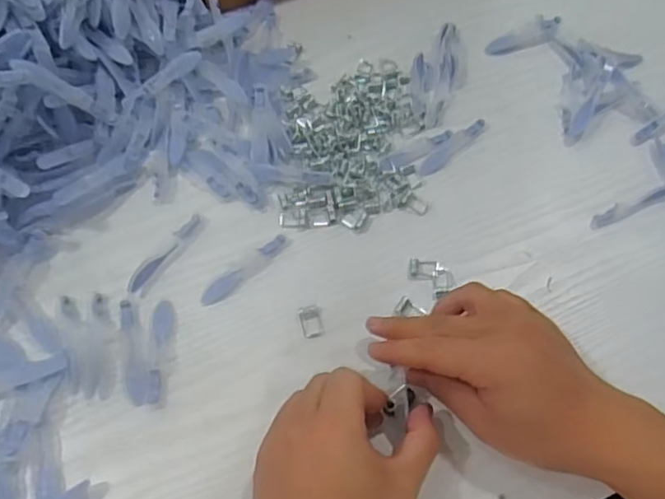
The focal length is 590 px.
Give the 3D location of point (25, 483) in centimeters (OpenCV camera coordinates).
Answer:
(-19.3, 15.0, 40.6)

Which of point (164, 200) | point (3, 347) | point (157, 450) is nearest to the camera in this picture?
point (157, 450)

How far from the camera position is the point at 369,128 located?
51.1 cm

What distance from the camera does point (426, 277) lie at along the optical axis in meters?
0.451

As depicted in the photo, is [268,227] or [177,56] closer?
[268,227]

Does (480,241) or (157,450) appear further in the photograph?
(480,241)

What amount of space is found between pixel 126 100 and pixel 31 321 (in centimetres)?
19.0

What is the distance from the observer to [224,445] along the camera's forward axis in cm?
40.9

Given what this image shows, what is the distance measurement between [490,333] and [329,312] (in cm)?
13.6

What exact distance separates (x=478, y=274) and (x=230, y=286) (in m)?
0.191

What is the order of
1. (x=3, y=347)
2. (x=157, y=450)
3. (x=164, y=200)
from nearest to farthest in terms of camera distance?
(x=157, y=450) < (x=3, y=347) < (x=164, y=200)

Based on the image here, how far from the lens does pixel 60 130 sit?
50.3cm

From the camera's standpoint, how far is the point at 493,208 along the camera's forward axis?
473 mm

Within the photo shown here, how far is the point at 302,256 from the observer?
0.469 meters

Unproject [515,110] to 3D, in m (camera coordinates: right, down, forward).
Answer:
(0.164, -0.124, 0.513)

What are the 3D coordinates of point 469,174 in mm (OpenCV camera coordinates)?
(116, -63, 487)

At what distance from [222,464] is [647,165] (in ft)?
1.336

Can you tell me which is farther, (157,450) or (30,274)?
(30,274)

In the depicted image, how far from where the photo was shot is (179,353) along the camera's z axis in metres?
0.440

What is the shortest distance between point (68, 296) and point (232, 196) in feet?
0.459

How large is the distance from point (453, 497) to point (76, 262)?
0.327 metres

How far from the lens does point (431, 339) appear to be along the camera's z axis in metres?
0.373

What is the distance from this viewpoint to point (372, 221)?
1.565 ft
